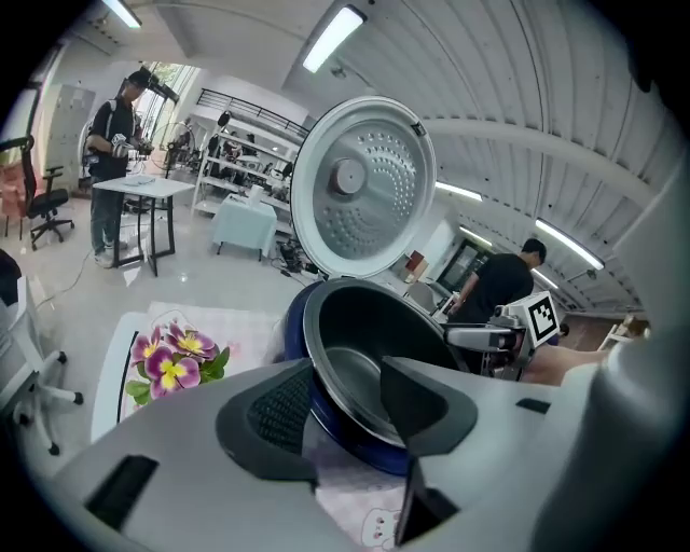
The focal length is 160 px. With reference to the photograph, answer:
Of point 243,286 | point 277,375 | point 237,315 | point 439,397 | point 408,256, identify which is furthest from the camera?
point 408,256

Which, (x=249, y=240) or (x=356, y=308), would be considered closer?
(x=356, y=308)

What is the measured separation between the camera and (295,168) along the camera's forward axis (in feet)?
0.453

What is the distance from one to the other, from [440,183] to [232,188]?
384.6 centimetres

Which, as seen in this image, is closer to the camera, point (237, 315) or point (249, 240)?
point (237, 315)

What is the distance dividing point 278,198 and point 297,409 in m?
3.544

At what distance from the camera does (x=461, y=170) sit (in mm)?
2333

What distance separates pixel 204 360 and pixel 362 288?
22.5 cm

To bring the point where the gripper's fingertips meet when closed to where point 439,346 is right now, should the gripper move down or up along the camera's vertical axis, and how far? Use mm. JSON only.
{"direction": "down", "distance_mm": 52}

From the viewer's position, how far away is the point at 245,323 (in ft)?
1.084

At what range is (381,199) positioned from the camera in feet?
0.769

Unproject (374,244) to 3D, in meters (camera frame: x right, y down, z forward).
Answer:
(0.055, -0.063, 0.284)

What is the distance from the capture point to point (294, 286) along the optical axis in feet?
6.348

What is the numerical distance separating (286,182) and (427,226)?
385.2 cm

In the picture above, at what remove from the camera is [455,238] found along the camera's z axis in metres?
4.616

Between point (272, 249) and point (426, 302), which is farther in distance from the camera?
point (272, 249)

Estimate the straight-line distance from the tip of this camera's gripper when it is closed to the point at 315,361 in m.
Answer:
0.037

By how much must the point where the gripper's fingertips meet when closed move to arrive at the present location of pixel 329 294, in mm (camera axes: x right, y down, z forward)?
(-25, -34, 87)

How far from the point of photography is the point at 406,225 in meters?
0.305

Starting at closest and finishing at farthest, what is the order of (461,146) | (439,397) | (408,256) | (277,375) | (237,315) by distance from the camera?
(439,397) → (277,375) → (237,315) → (461,146) → (408,256)

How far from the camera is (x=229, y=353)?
17.0 centimetres

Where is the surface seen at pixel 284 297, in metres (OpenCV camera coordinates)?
(-0.635, 0.190, 1.683)

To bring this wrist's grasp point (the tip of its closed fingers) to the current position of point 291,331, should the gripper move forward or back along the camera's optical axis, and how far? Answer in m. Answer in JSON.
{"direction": "forward", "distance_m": 0.026}

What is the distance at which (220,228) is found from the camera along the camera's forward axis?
151.9cm

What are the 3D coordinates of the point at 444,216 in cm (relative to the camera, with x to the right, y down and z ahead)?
(279.6, -175.1, 393.2)

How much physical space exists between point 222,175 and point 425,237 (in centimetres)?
506.0

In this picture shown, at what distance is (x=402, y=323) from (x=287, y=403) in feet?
0.801
